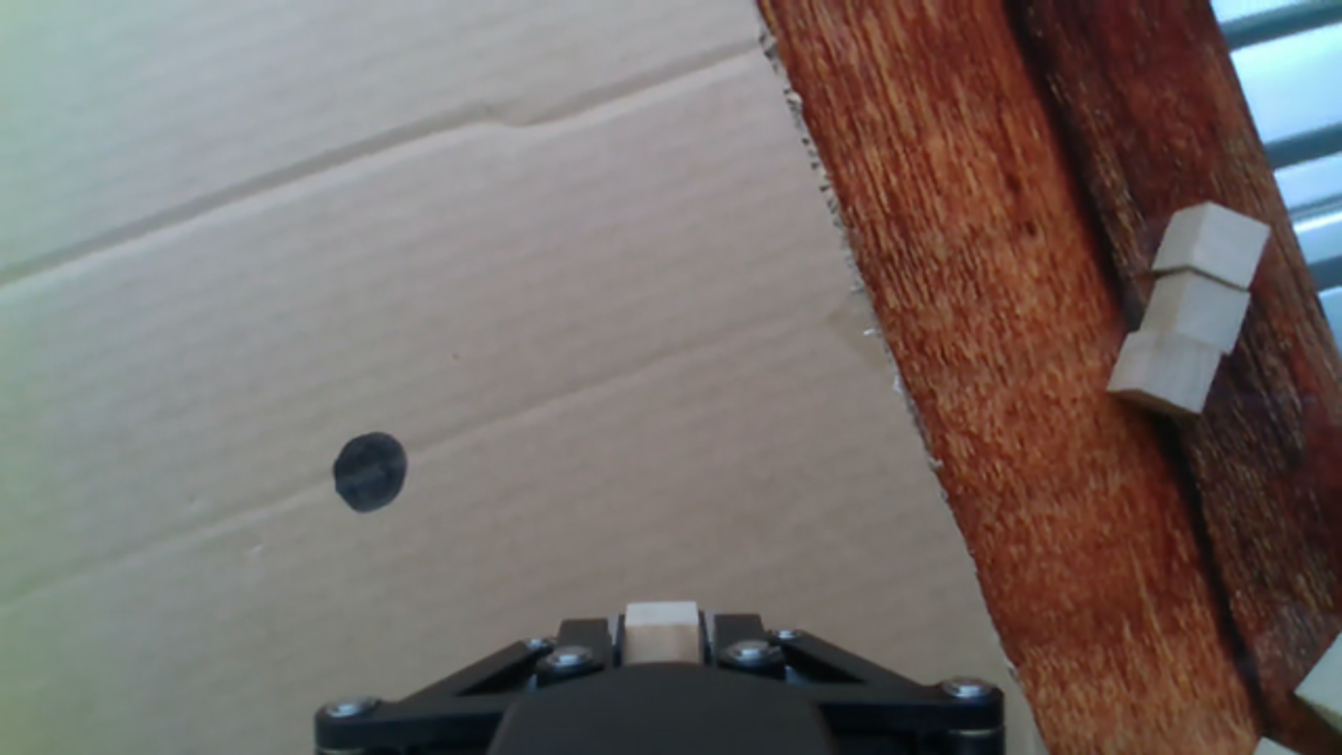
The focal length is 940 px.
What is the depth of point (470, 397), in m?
0.278
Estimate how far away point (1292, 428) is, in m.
0.294
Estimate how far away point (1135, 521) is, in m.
0.292
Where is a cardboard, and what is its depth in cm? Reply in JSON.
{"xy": [435, 221], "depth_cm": 28.0}
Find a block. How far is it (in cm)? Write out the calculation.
Location: (1213, 240)
Edge pixels: (1206, 273), (1219, 207)
Apparent span = sqrt((1219 - 1206)^2 + (273 - 207)^2) = 67 px
True span: about 1.9 cm
Depth = focal length * true span / apparent span = 940 * 1.9 / 67 = 26.7 cm
